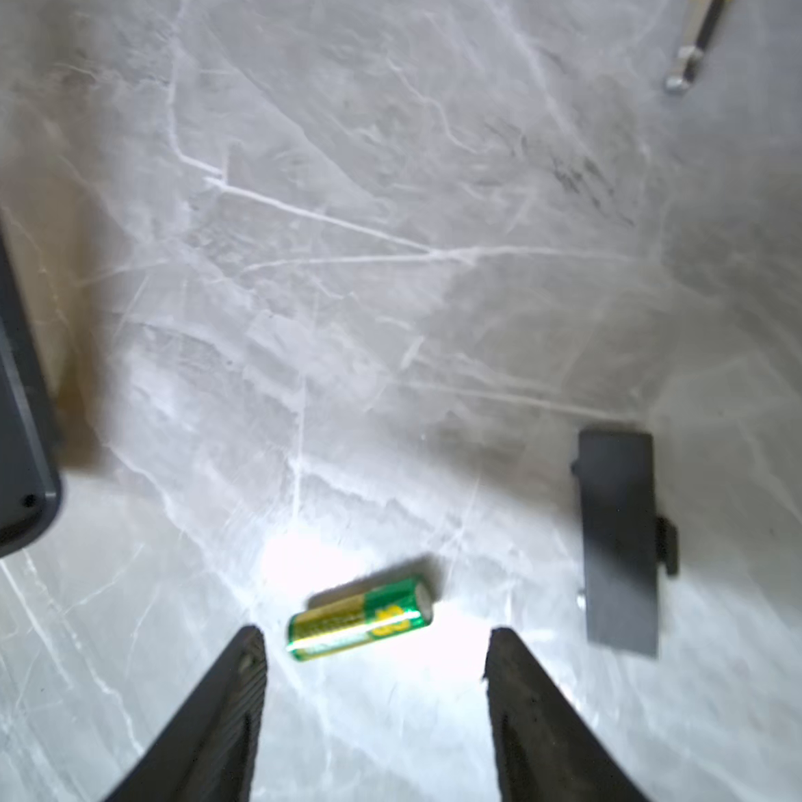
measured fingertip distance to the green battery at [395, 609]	45 mm
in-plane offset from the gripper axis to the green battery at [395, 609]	right by 6 mm and down by 29 mm
